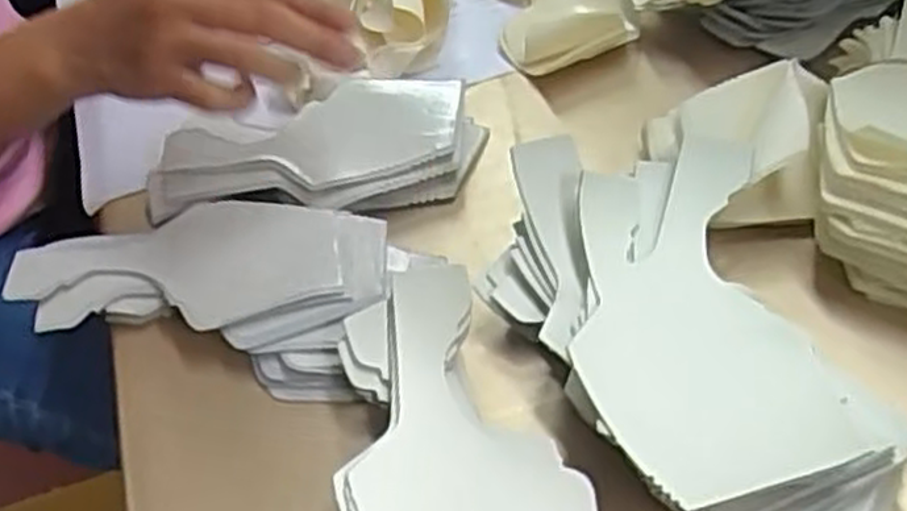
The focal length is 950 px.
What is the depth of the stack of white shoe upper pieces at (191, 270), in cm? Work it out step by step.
Opposite edges: (3, 289), (385, 316)
True size ≈ 20.7 cm
Size in pixels = sqrt((385 - 3)^2 + (316 - 289)^2) = 383 px
Distance from the camera = focal length * true size / size in pixels = 950 * 20.7 / 383 = 51.3 cm
